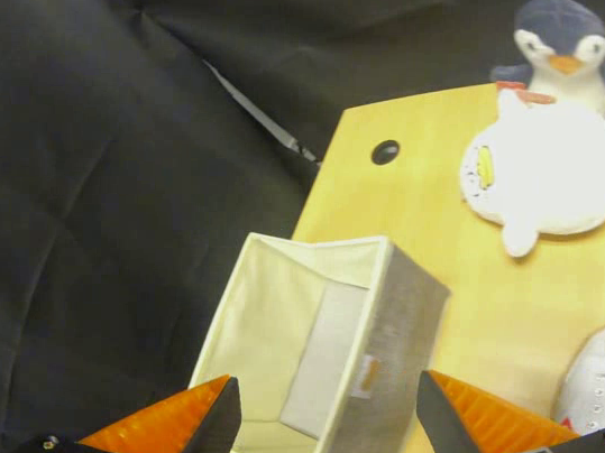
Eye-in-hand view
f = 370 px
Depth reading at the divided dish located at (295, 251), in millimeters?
I can't find the divided dish in this picture.

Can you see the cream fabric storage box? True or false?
true

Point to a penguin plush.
(561, 47)

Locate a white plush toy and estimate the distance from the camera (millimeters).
(547, 169), 299 millimeters

